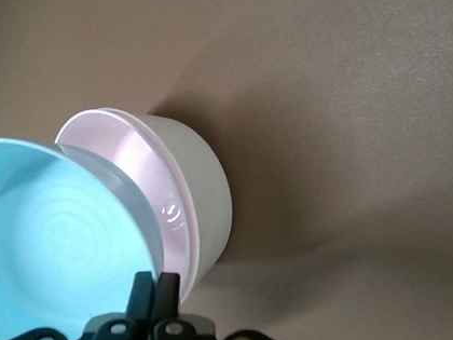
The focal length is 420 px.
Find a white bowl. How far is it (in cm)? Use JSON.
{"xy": [200, 193], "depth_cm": 19.9}
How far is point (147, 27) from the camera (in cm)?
25.7
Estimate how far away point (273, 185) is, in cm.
21.6
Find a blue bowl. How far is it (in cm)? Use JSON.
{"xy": [17, 258], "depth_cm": 19.9}
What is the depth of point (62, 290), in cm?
20.0
